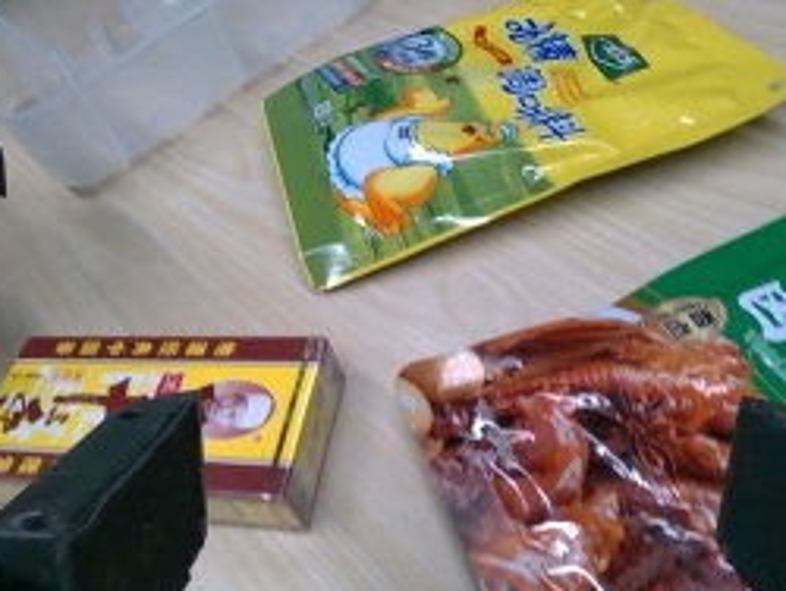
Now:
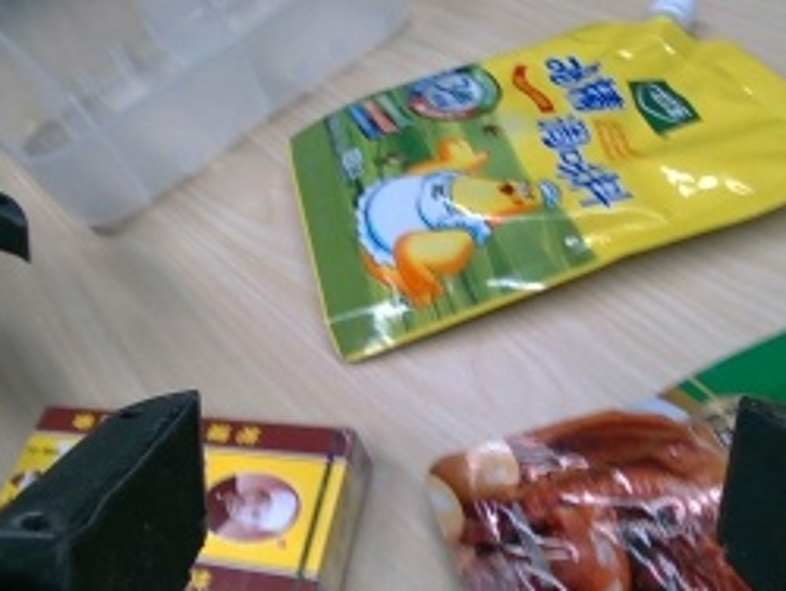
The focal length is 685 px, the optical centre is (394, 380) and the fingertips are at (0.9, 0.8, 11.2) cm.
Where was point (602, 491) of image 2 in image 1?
[561, 384]
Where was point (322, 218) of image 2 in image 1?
[294, 163]
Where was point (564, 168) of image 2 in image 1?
[522, 110]
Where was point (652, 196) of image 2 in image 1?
[603, 130]
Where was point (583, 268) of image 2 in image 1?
[540, 195]
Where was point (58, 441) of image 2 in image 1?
[40, 366]
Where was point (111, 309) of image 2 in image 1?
[91, 261]
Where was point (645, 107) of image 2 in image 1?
[597, 57]
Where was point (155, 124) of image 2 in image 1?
[132, 84]
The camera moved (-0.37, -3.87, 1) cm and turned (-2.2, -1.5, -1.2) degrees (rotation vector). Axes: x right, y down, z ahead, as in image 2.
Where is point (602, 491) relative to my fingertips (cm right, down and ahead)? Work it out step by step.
In image 1: (561, 384)
Lens distortion: small
Without the rotation = (561, 384) rotated by (2.2, 1.5, 1.2) degrees = (580, 361)
Shift in y = 361 − 491 = -130 px
Pixels from centre = 361 − 380 = -19 px
Depth = (focal length × move down − pixels from centre × move ahead) / shift = (685 × (-3.87) − (-19) × 1) / (-130) = (-2650.95 − (-19)) / (-130) = -2631.95 / (-130) = 20.2 cm
Right of the camera = (x − centre x) × depth / focal length = (602 − 394) × 20.2 / 685 = 6.1 cm
Down from the camera = (y − centre y) × depth / focal length = (491 − 380) × 20.2 / 685 = 3.3 cm
From the fingertips = (right, down, depth) − fingertips = (6.1, 3.3, 20.2) − (0.9, 0.8, 11.2) = (5.2, 2.5, 9.0) cm
Between the fingers? no
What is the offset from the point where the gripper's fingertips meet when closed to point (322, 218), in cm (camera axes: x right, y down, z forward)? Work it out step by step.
In image 1: (294, 163)
Lens distortion: small
Without the rotation = (294, 163) rotated by (2.2, 1.5, 1.2) degrees = (316, 133)
Shift in y = 133 − 218 = -85 px
Pixels from centre = 133 − 380 = -247 px
Depth = (focal length × move down − pixels from centre × move ahead) / shift = (685 × (-3.87) − (-247) × 1) / (-85) = (-2650.95 − (-247)) / (-85) = -2403.95 / (-85) = 28.3 cm
Right of the camera = (x − centre x) × depth / focal length = (322 − 394) × 28.3 / 685 = -3.0 cm
Down from the camera = (y − centre y) × depth / focal length = (218 − 380) × 28.3 / 685 = -6.7 cm
From the fingertips = (right, down, depth) − fingertips = (-3.0, -6.7, 28.3) − (0.9, 0.8, 11.2) = (-3.9, -7.5, 17.1) cm
Between the fingers? no
